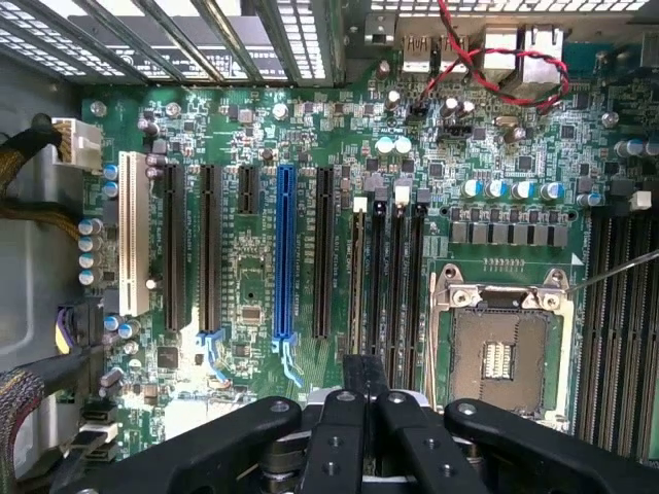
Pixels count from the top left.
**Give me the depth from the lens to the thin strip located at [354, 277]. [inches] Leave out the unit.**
8.5

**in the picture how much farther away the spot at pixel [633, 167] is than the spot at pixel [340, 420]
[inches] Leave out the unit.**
4.3

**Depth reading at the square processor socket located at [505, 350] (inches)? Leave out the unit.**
8.5

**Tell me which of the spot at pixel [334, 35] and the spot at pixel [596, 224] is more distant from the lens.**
spot at pixel [596, 224]

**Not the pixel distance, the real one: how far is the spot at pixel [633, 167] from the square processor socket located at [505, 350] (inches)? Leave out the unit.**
4.5

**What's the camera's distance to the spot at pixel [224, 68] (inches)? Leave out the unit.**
8.4

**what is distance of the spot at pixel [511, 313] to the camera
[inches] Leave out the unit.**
8.4

